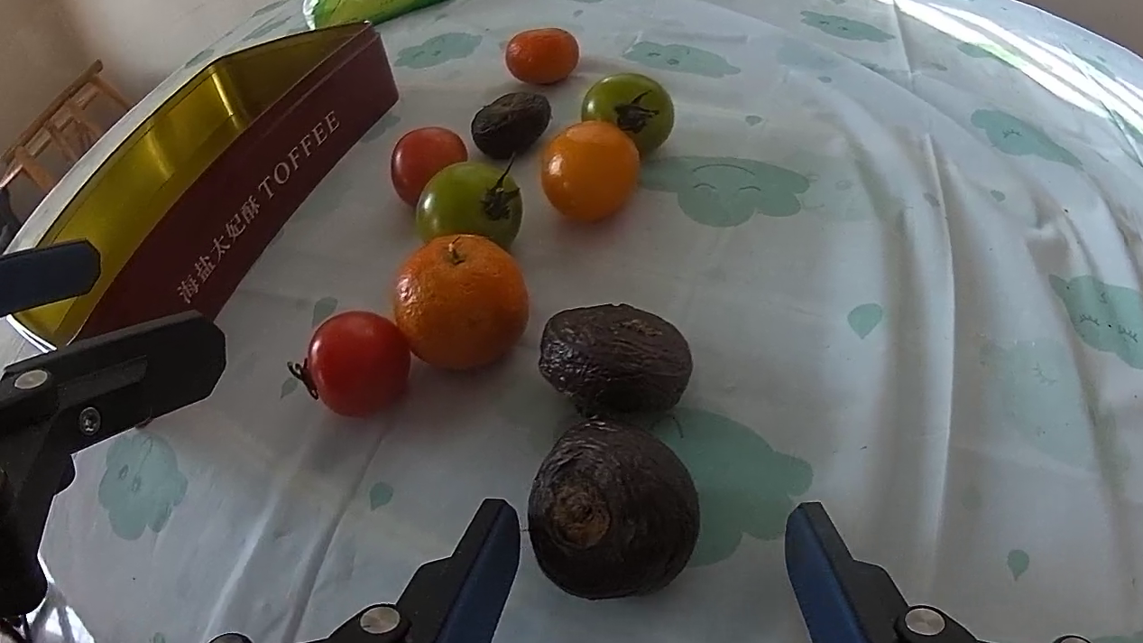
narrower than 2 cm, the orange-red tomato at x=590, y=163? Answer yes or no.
No
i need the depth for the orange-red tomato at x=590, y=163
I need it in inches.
~7.0 in
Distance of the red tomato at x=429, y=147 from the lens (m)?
~0.192 m
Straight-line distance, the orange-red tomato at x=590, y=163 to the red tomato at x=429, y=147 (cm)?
~6.9 cm
